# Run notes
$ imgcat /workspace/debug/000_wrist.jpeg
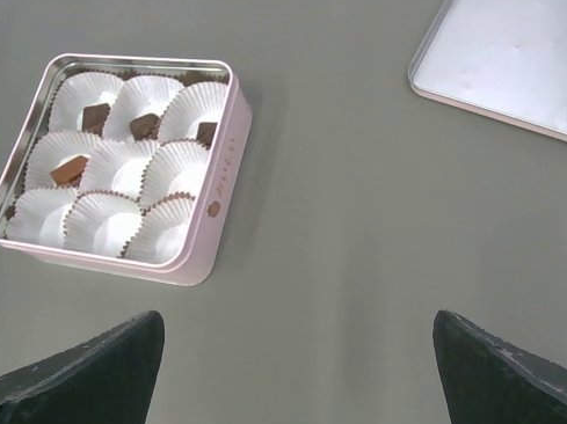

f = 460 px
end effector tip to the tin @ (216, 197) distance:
237 millimetres
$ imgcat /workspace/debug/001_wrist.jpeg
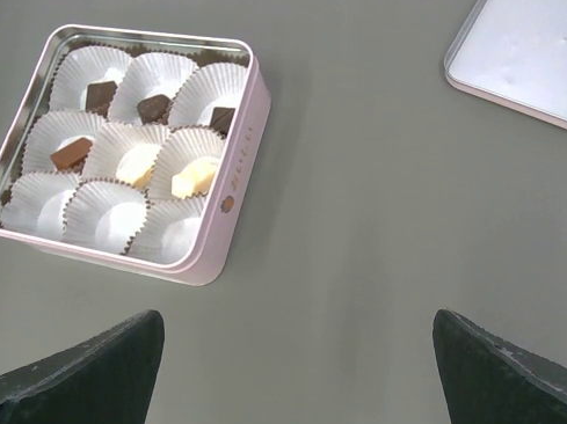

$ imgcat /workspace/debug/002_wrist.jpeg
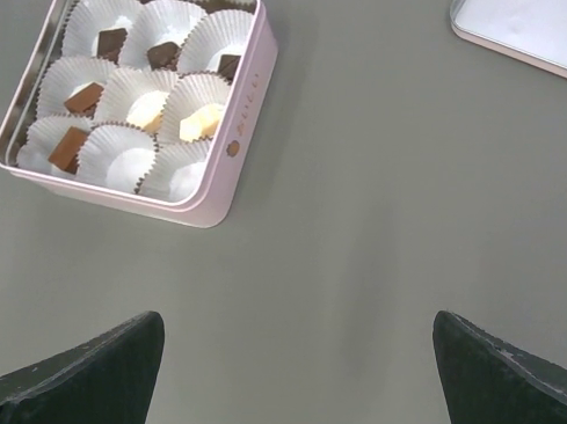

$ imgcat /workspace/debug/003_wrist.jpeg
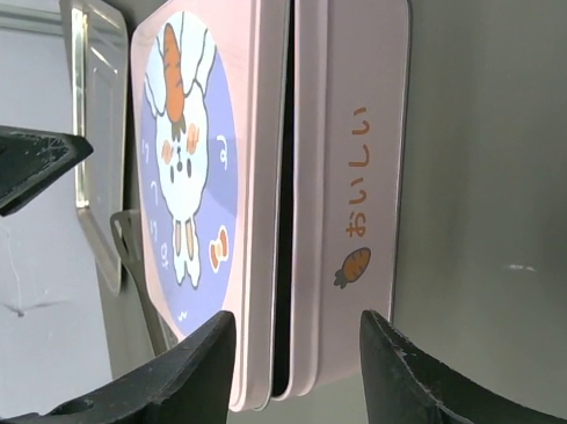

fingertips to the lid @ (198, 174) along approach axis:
77 millimetres
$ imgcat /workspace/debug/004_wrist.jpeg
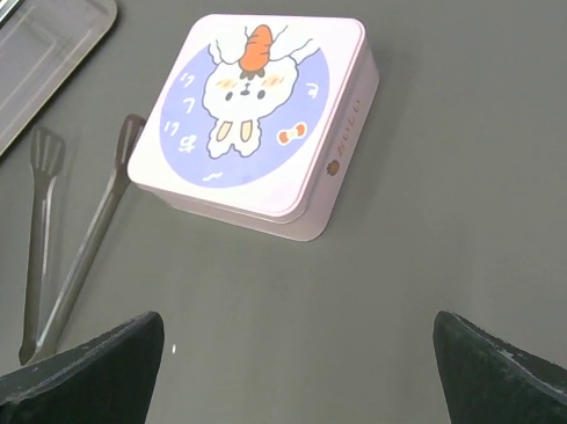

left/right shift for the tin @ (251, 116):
42 millimetres left
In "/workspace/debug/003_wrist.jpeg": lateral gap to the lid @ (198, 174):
44 millimetres left
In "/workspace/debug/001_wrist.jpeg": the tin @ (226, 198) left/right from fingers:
55 millimetres left
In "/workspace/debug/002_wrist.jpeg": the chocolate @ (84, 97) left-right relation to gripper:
left
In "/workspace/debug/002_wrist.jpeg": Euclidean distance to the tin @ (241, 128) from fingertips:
241 millimetres
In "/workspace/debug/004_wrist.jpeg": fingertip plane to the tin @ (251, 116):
243 millimetres
